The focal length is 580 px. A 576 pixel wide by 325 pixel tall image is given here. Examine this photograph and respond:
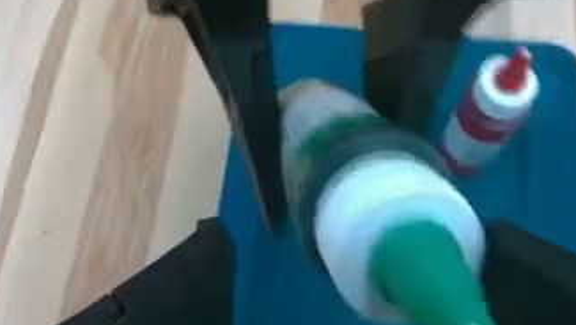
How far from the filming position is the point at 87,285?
0.35m

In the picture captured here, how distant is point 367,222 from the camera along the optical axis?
9.4 centimetres

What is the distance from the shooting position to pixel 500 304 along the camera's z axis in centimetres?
9.6

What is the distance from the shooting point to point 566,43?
379mm

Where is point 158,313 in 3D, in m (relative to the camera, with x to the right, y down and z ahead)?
(-0.015, 0.018, 0.070)

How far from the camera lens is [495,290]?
9.7 centimetres

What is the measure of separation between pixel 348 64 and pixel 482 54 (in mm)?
78

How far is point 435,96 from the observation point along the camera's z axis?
0.535ft

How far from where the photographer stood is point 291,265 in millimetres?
346

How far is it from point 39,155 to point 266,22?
0.942 feet

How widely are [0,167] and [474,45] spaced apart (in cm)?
30.9

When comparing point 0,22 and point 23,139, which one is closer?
point 23,139

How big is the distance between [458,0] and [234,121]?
6.9 centimetres

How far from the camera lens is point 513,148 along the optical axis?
0.36 m

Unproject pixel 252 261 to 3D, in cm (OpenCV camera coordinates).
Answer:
(-2.1, 5.9, 34.7)

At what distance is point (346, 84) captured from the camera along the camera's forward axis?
1.191 feet

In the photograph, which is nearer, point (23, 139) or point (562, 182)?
point (562, 182)

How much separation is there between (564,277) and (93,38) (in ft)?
1.28

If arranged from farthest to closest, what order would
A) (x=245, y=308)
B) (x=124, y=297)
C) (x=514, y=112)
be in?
(x=245, y=308) → (x=514, y=112) → (x=124, y=297)

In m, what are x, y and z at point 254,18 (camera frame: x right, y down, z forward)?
(-0.008, -0.036, 0.144)

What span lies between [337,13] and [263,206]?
0.27 metres

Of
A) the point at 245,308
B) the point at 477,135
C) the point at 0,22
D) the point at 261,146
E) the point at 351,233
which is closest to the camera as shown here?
the point at 351,233
